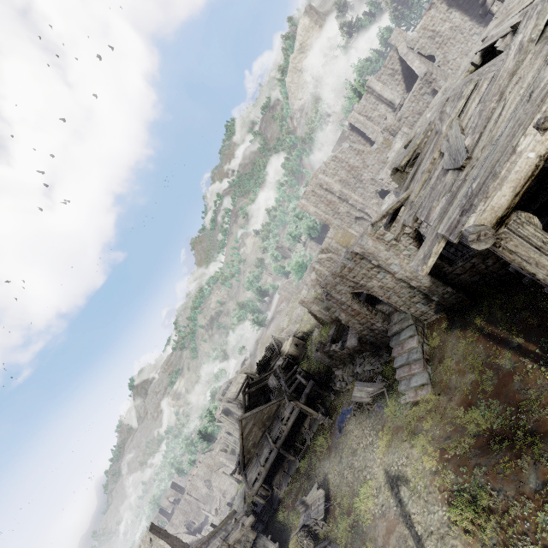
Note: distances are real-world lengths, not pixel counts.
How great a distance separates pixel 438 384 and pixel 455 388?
1.04m

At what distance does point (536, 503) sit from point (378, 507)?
8.19m

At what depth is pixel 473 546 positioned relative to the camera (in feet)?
32.4

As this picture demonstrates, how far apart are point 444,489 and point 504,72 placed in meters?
15.3

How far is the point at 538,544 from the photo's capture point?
8422 millimetres

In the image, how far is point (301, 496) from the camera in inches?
876

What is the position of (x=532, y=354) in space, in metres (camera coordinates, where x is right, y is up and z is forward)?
(11.22, -3.52, 11.91)

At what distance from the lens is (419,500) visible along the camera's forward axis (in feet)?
41.8

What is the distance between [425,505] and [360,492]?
5.22m

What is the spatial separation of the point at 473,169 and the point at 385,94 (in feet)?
128

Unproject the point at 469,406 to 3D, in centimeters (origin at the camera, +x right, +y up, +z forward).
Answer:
(980, -662, 1372)

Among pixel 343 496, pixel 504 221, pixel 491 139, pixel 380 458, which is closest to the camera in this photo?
pixel 504 221

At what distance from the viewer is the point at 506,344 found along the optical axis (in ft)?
43.7

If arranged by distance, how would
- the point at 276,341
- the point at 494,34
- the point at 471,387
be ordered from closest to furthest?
the point at 494,34 → the point at 471,387 → the point at 276,341

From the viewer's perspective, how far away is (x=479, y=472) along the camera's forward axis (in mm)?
11086

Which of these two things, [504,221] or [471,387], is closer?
[504,221]

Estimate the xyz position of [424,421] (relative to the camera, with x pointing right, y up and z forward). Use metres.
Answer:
(8.23, -8.09, 15.01)

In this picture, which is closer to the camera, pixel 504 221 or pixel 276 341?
pixel 504 221

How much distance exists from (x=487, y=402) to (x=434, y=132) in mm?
13080

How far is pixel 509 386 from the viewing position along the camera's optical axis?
1234 cm

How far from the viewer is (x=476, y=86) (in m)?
5.07

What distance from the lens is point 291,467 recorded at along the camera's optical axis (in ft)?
85.7

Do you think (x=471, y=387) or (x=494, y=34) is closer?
(x=494, y=34)
